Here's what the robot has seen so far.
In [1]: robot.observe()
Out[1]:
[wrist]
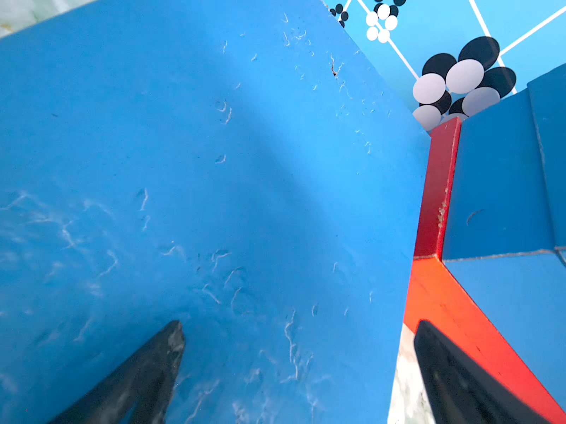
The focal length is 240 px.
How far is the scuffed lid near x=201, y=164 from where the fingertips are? 3.8 inches
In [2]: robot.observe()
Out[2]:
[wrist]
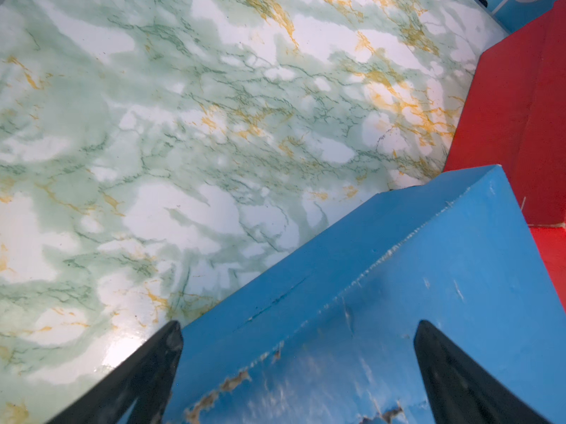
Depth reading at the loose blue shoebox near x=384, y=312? 4.7 inches
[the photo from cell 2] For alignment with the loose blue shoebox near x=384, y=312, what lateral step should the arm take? 1.8 inches to the right
